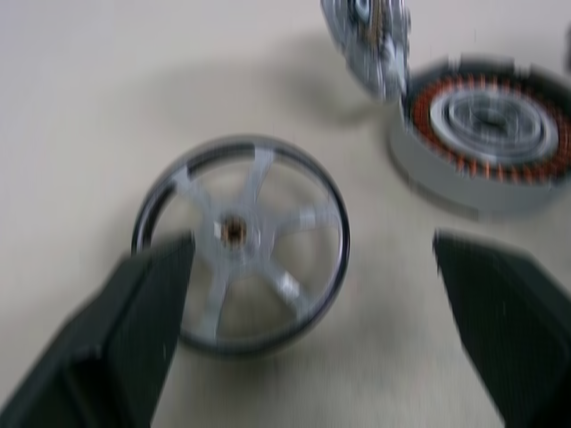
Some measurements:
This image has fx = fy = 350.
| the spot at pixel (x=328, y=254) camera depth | 15.0cm |
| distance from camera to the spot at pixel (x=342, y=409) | 11.8cm |
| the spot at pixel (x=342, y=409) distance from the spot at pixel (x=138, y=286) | 8.7cm |
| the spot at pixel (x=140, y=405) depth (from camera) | 6.6cm |
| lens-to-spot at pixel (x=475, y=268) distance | 8.1cm |
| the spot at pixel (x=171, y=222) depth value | 16.0cm |
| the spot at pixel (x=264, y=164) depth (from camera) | 14.0cm |
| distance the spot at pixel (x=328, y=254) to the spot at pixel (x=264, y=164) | 4.6cm |
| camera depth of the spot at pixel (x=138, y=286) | 6.7cm |
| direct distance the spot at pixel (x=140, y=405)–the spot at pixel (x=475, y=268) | 7.7cm |
